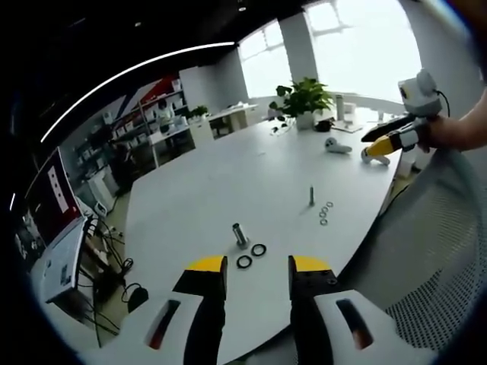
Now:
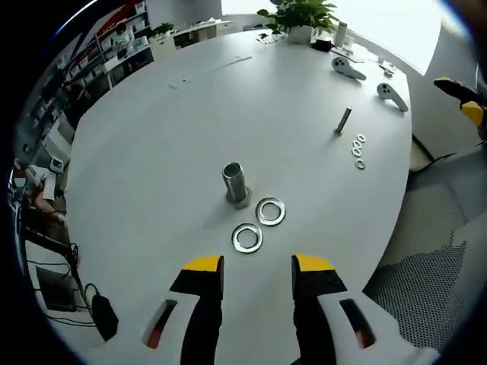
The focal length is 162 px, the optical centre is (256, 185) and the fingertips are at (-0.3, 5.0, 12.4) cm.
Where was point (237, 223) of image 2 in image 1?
[239, 255]
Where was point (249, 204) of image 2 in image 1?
[248, 247]
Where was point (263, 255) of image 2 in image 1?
[252, 271]
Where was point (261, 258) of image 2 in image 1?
[250, 272]
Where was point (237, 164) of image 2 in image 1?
[238, 224]
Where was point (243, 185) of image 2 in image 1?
[242, 235]
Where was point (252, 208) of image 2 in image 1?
[249, 249]
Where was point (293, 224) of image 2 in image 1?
[271, 256]
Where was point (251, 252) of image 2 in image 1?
[246, 269]
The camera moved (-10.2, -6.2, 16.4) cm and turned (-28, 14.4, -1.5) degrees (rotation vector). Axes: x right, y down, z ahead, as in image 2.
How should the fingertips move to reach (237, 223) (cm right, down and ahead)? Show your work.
In image 1: (239, 255)
Lens distortion: too large to triangulate
Depth ≈ 18.7 cm
Right of the camera = (x - centre x) · depth / focal length = (237 - 256) · 18.7 / 162 = -2.2 cm
Down from the camera = (y - centre y) · depth / focal length = (223 - 185) · 18.7 / 162 = 4.4 cm
Offset = (right, down, depth) - fingertips = (-2.2, 4.4, 18.7) - (-0.3, 5.0, 12.4) = (-1.9, -0.6, 6.3) cm
Between the fingers? no
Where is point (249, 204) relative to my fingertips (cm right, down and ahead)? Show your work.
In image 1: (248, 247)
Lens distortion: small
Without the rotation = (248, 247) rotated by (28, -14.4, 1.5) degrees = (206, 165)
Disparity in x = 206 - 249 = -43 px
Pixels from centre = 206 - 256 = -50 px
Depth = (focal length · move right - pixels from centre · move ahead) / disparity = (162 · (-10.2) - (-50) · 16.4) / (-43) = (-1652.4 - (-820)) / (-43) = -832.4 / (-43) = 19.4 cm
Right of the camera = (x - centre x) · depth / focal length = (249 - 256) · 19.4 / 162 = -0.8 cm
Down from the camera = (y - centre y) · depth / focal length = (204 - 185) · 19.4 / 162 = 2.3 cm
Offset = (right, down, depth) - fingertips = (-0.8, 2.3, 19.4) - (-0.3, 5.0, 12.4) = (-0.5, -2.7, 7.0) cm
Between the fingers? no
